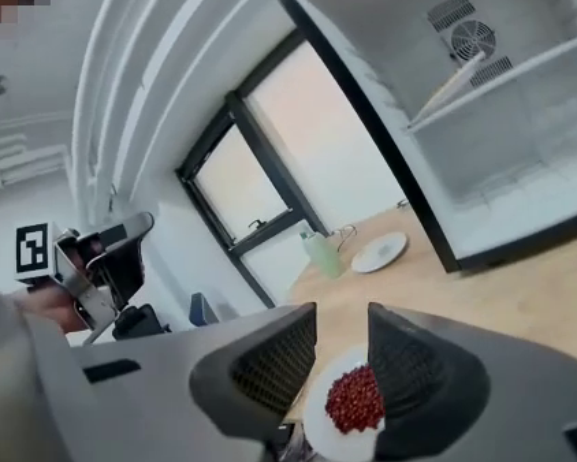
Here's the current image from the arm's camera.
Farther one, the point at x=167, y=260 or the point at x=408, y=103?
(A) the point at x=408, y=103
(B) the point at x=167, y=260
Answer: B
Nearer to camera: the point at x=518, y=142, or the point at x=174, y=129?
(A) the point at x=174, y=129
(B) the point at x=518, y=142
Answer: B
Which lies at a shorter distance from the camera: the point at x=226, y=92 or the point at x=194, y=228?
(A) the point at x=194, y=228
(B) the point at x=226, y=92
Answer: B
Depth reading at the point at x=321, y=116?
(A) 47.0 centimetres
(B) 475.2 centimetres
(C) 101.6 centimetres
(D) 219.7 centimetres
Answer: C
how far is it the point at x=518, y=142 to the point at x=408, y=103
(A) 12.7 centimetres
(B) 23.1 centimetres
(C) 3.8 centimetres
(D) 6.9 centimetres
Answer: B
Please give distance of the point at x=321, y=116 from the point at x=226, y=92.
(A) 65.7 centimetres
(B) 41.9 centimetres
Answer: A
